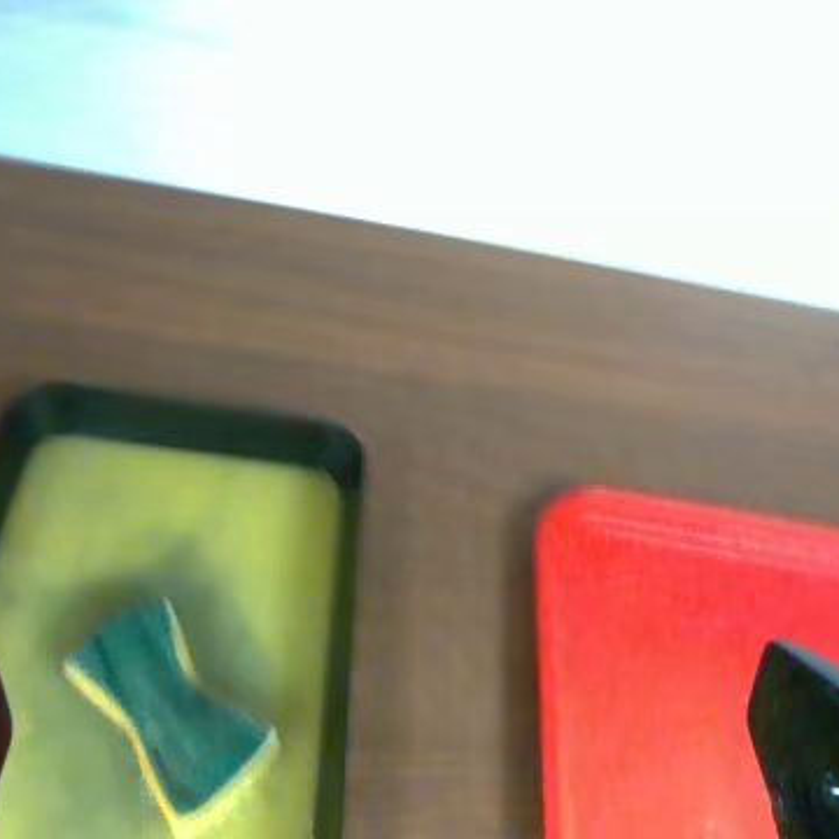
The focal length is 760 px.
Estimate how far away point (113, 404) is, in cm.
42.0
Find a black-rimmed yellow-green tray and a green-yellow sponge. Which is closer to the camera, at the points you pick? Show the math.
Black-rimmed yellow-green tray: pixel (199, 499), depth ≈ 42.1 cm
Green-yellow sponge: pixel (168, 723), depth ≈ 32.1 cm
Depths: 32.1 < 42.1
Answer: green-yellow sponge
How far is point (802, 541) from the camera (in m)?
0.471
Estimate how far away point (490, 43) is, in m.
0.491
